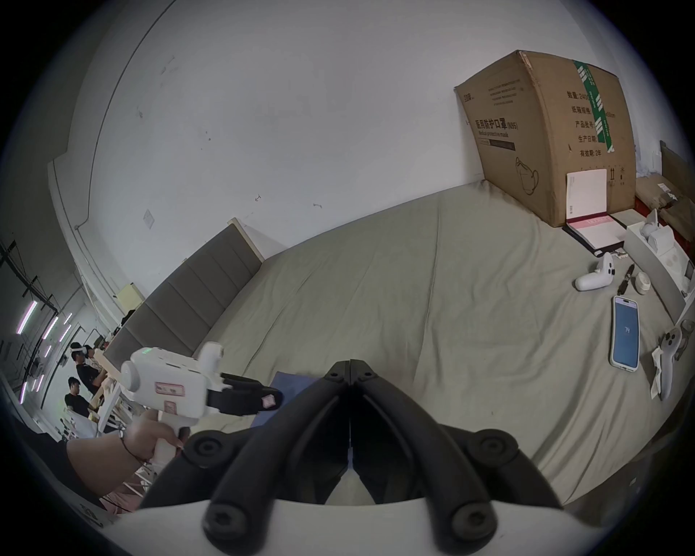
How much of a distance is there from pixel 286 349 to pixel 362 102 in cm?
108.2

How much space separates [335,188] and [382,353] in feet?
3.063

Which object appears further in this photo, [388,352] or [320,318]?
[320,318]

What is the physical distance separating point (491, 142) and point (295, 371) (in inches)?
41.72

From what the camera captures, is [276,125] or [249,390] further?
[276,125]

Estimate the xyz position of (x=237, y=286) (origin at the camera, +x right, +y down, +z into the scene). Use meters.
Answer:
(-0.676, 0.048, 1.147)

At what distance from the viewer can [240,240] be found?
4.120ft

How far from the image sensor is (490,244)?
1.516 feet

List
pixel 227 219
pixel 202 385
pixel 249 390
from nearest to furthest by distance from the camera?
pixel 202 385 < pixel 249 390 < pixel 227 219

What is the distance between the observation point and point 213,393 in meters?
0.214

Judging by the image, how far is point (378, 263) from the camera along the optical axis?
2.113 feet

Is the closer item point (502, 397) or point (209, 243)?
point (502, 397)

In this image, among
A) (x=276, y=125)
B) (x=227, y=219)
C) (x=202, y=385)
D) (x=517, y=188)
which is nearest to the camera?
(x=202, y=385)

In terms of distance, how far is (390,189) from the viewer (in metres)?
1.001

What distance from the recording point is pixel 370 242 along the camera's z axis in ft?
2.620

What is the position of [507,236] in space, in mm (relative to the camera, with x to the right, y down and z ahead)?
(445, -117, 451)

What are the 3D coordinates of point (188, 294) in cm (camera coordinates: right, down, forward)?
(-81.2, 8.5, 84.2)

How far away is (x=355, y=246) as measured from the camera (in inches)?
32.69

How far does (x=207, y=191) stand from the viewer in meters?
1.162

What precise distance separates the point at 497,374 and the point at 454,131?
1037 millimetres

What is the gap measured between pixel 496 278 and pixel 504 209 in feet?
1.208

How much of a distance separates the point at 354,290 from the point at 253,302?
21.64 inches

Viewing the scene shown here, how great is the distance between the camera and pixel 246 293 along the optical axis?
103.6 cm
